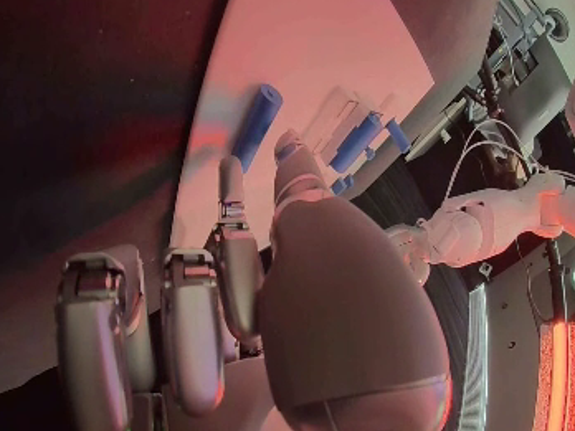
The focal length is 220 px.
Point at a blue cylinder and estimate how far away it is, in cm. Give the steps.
Position in the image: (370, 127)
Endpoints: (332, 167), (379, 120)
Span in pixels = sqrt((379 - 332)**2 + (167 - 120)**2) = 66 px
Physical span ~ 6.0 cm
Distance = focal length * physical span / span in pixels = 220 * 6.0 / 66 = 20.0 cm
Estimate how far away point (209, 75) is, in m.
0.090
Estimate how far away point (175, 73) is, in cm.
8.3
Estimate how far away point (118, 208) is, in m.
0.119
